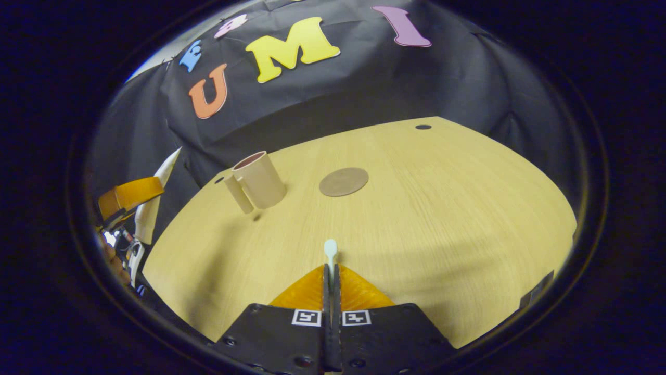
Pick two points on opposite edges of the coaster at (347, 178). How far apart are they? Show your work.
Physical size ≈ 8.5 cm
Edges: (319, 188), (367, 176)
Size in pixels = √((367 - 319)² + (188 - 176)²) = 49 px
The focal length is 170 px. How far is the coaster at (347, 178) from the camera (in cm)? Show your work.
Depth = focal length · physical size / size in pixels = 170 · 8.5 / 49 = 29.5 cm
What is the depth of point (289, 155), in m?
0.521
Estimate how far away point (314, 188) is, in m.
0.290
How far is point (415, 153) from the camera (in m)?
0.302
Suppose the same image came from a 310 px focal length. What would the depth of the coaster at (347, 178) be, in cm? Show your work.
Depth = focal length · physical size / size in pixels = 310 · 8.5 / 49 = 53.8 cm
